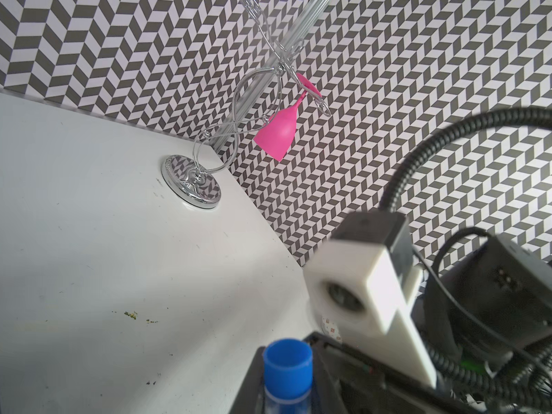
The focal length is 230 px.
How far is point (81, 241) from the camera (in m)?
0.322
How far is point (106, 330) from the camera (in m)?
0.275
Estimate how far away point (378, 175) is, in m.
0.654
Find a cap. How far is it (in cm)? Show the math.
Position in the image: (288, 370)
Edge pixels: (264, 369), (312, 369)
Apparent size = 312 - 264 = 48 px
Physical size ≈ 1.5 cm
Depth = focal length × physical size / apparent size = 230 × 1.5 / 48 = 7.2 cm
